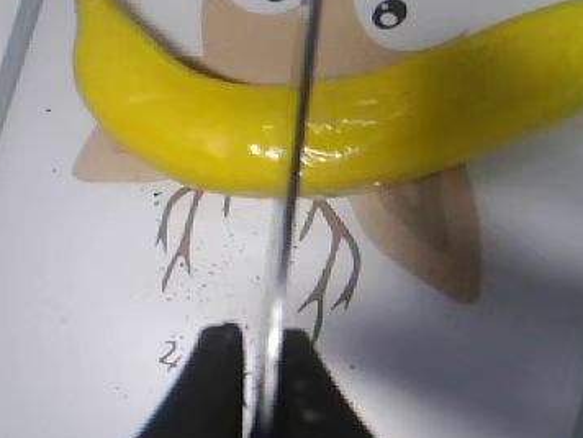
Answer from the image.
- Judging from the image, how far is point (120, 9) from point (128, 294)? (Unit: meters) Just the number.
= 0.10
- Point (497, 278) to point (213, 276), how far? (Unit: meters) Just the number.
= 0.09
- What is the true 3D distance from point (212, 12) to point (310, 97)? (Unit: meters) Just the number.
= 0.06
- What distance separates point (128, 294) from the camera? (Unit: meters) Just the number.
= 0.28
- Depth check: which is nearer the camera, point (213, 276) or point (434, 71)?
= point (434, 71)
